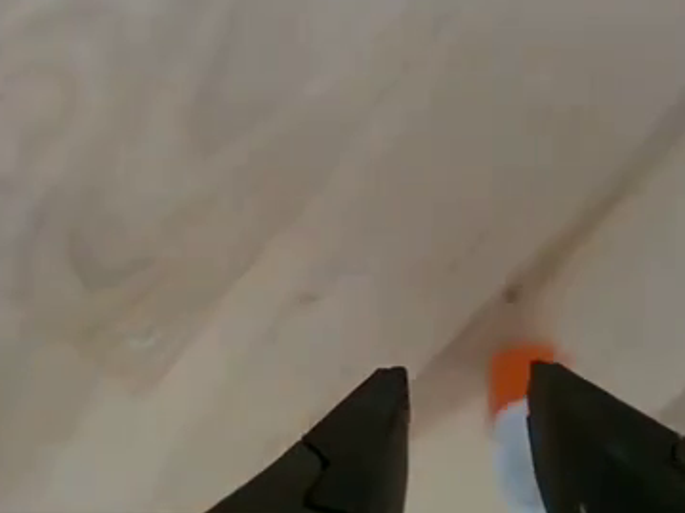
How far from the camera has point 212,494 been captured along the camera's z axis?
178mm

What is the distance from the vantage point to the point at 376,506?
67mm

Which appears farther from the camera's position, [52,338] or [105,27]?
[52,338]

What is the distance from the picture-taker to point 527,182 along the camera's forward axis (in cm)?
13.0

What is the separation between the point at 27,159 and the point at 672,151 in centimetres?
14.8

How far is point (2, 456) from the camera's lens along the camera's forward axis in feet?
0.623

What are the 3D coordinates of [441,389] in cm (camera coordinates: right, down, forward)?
(2.5, 3.3, 15.0)

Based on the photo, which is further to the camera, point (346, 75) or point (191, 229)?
point (191, 229)

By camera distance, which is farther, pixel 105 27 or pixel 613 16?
pixel 105 27

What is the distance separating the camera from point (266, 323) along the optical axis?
0.157m

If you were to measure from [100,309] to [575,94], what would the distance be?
0.419 ft

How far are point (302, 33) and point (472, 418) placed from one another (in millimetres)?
99

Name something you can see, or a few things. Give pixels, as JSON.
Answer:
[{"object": "orange-capped bottle", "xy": [514, 422]}]

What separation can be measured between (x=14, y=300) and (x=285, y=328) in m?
0.074

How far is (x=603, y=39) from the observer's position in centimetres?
11.9

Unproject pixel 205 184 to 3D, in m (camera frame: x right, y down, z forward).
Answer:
(-0.031, -0.017, 0.147)

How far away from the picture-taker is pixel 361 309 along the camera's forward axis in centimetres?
14.9

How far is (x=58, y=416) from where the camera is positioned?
0.593 feet
